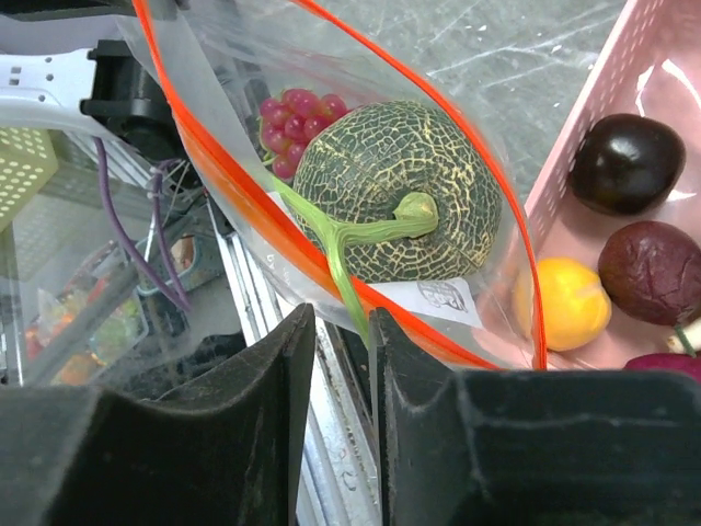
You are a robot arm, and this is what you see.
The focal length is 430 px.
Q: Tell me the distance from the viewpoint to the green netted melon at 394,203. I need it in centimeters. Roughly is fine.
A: About 19 cm.
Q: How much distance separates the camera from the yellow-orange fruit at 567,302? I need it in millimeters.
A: About 257 mm.
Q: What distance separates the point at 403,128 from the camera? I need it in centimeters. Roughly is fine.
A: About 20 cm.
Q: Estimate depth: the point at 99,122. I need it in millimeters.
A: About 354 mm.
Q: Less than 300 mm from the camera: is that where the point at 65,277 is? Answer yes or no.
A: No.
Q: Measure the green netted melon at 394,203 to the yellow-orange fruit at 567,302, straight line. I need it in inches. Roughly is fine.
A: About 5 in.
